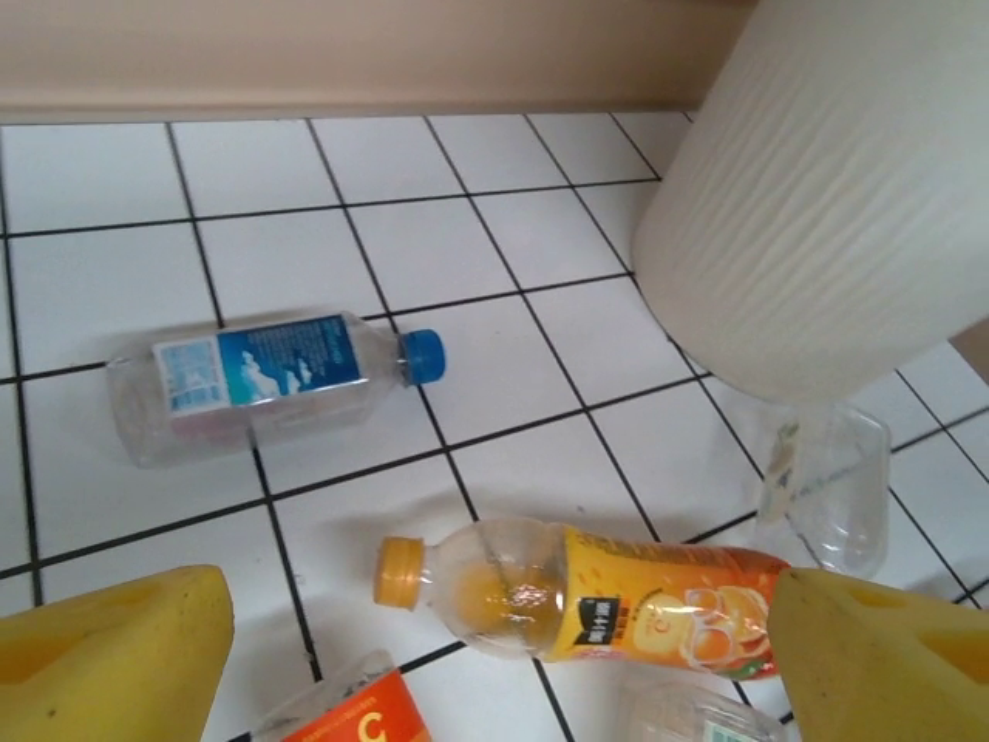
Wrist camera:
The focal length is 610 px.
Operator: For an observer opposite the camera and looking at it, does the orange-label bottle near 587,595 appear to the left of the blue-label bottle near 255,379?
Robot: yes
Operator: Which way would a fan aimed from the orange-label bottle near 587,595 at the blue-label bottle near 255,379 push the air, left or right as seen by the camera?
Robot: left
Operator: Moving your eyes upward from the bottom of the picture, which do you hit first: the blue-label bottle near 255,379 or the orange-label bottle near 587,595?
Robot: the orange-label bottle
Operator: If a horizontal line sweeps down the photo from its top edge, which would it touch first, the blue-label bottle near 255,379 or the orange-label bottle near 587,595?
Robot: the blue-label bottle
